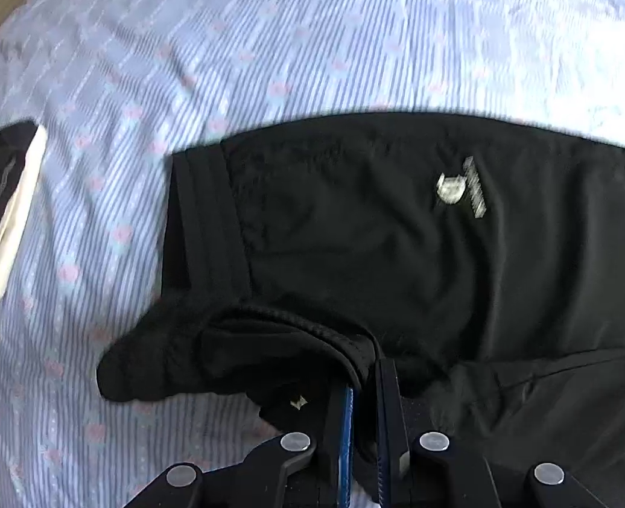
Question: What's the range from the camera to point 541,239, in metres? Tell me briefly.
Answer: 0.302 m.

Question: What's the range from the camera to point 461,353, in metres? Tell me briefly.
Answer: 0.268 m.

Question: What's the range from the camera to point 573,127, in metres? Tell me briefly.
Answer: 0.361 m.

